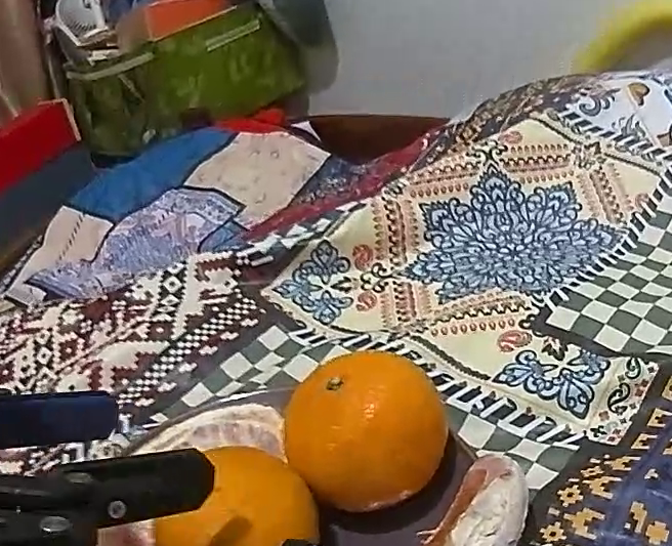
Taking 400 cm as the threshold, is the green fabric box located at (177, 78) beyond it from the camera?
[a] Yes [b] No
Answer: b
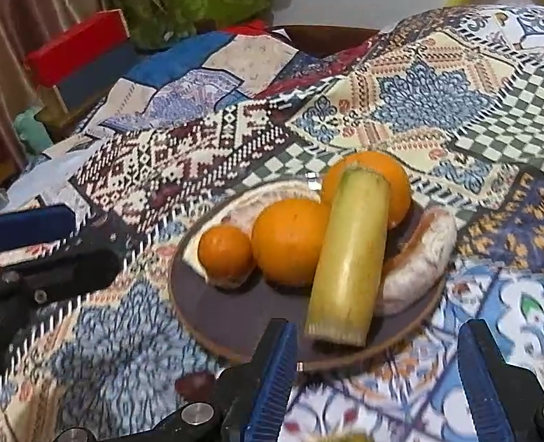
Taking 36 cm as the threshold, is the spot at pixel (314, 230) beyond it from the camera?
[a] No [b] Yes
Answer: a
